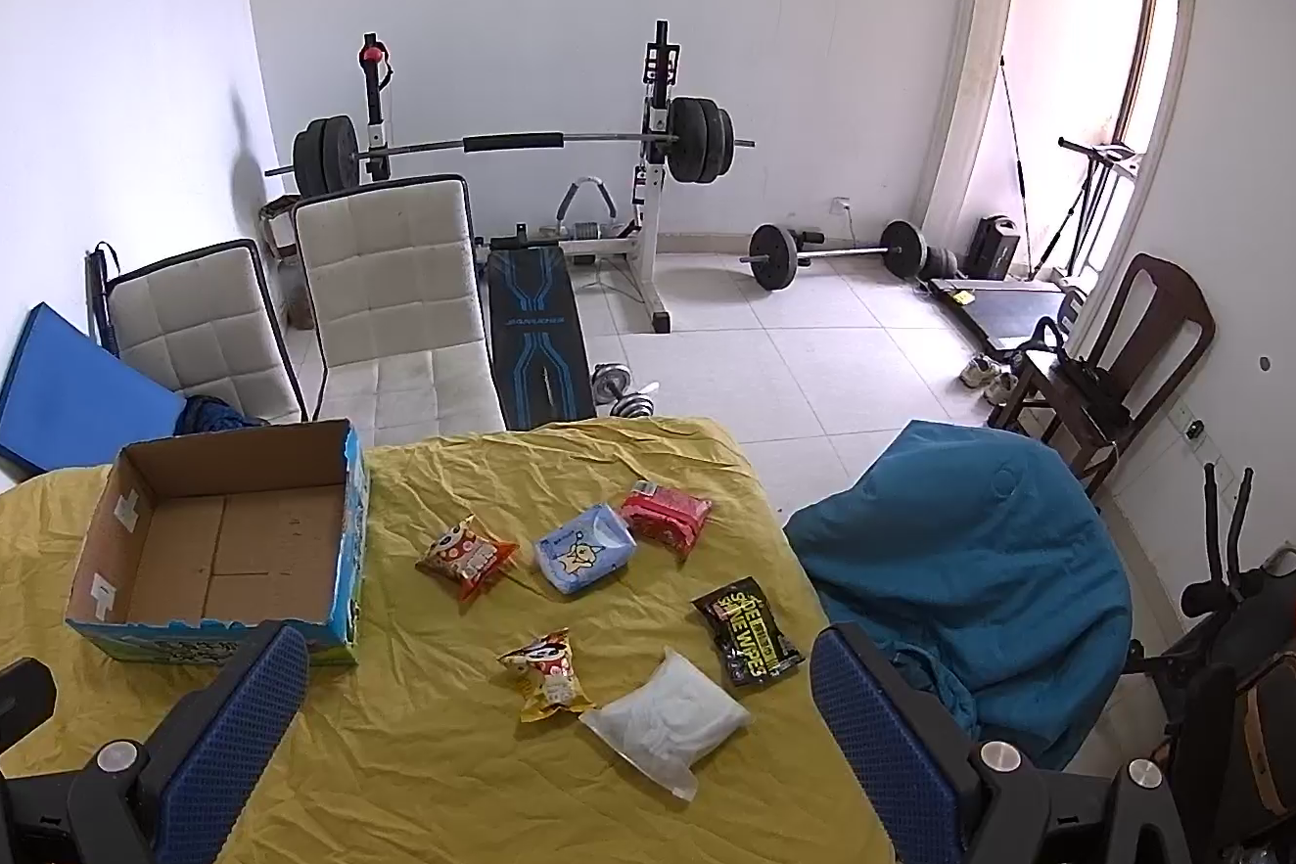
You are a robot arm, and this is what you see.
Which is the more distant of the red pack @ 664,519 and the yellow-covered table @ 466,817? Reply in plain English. Out of the red pack @ 664,519 and the yellow-covered table, the one further from the camera is the red pack.
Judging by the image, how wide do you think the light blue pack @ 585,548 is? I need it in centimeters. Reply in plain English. The light blue pack @ 585,548 is approximately 10.0 centimetres in width.
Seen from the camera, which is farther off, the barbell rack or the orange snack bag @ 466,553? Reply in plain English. Of the barbell rack and the orange snack bag @ 466,553, the one farther from the camera is the barbell rack.
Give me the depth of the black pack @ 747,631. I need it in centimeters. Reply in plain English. The black pack @ 747,631 lies at roughly 55.7 centimetres from the camera.
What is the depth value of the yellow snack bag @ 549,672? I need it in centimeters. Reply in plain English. Looking through the camera, the yellow snack bag @ 549,672 is about 51.6 centimetres away.
